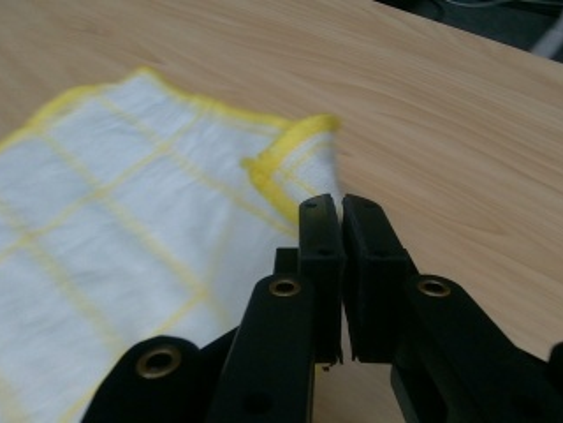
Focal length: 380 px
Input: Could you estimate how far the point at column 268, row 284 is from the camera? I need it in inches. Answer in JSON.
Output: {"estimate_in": 2.8}
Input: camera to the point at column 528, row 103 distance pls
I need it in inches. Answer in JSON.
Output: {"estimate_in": 10.5}
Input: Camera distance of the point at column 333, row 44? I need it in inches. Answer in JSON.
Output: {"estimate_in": 12.6}
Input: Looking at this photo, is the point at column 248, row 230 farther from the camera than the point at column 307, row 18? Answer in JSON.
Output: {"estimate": false}
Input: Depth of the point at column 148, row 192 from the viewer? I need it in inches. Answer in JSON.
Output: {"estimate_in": 9.0}
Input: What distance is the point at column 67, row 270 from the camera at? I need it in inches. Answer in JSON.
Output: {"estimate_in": 7.9}
